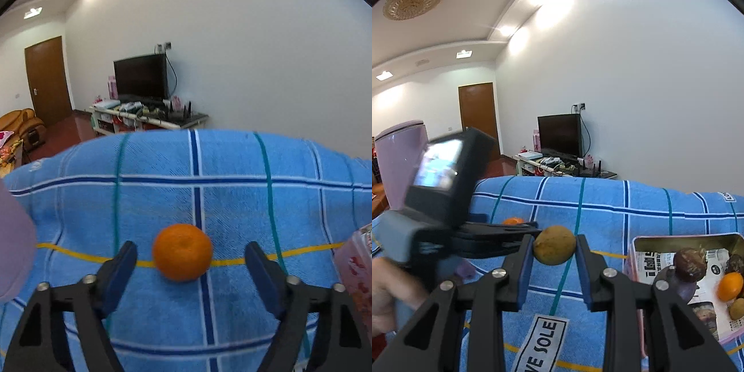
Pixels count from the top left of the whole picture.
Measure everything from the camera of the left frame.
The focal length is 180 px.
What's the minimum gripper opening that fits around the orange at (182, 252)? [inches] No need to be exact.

About 2 in.

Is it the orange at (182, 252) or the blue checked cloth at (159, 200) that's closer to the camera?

Pretty sure it's the orange.

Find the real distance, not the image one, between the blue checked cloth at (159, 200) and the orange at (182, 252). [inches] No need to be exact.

It's about 2 in.

